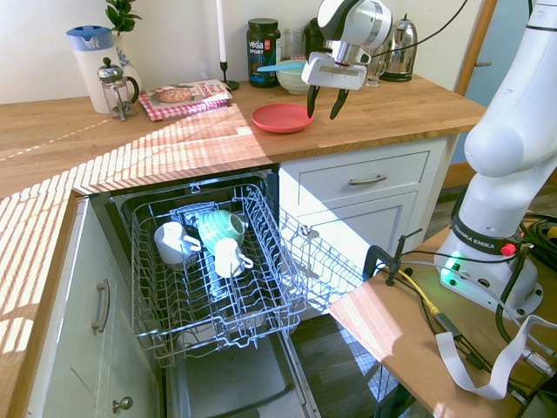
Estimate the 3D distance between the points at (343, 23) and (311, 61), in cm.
15.6
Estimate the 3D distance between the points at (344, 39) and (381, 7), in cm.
10.4
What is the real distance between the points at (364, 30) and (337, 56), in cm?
12.8
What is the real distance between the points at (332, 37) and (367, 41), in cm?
8.8
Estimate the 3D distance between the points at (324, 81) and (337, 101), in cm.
10.3
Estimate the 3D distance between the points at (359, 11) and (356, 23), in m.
0.023
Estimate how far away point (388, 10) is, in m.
0.774
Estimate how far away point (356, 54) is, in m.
0.897
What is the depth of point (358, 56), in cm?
90.4
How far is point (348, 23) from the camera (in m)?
0.749
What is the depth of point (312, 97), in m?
0.960
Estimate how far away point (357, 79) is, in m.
0.977
